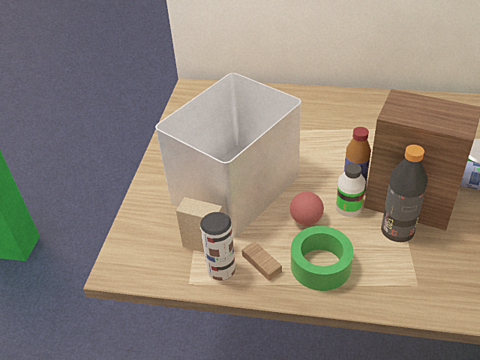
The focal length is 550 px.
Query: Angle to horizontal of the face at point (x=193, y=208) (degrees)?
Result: Roughly 0 deg.
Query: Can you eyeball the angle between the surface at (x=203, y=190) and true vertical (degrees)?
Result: Roughly 0 deg.
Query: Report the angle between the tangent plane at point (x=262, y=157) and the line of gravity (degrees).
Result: Roughly 0 deg.
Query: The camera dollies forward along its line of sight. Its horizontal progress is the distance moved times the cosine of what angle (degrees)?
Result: Roughly 43 deg.
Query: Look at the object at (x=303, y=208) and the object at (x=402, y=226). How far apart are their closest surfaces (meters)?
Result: Roughly 0.113 m.
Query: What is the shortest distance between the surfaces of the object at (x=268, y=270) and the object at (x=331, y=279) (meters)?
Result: Roughly 0.017 m.
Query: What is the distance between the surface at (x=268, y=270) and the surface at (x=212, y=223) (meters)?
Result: Roughly 0.146 m.
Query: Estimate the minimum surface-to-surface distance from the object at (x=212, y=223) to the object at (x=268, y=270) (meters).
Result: Roughly 0.023 m.
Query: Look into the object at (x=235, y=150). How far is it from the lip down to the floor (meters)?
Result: Roughly 0.194 m.
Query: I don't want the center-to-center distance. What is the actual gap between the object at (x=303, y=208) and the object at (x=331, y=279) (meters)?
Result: Roughly 0.028 m.
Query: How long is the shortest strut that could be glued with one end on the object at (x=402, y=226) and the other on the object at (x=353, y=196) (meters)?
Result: Roughly 0.049 m.
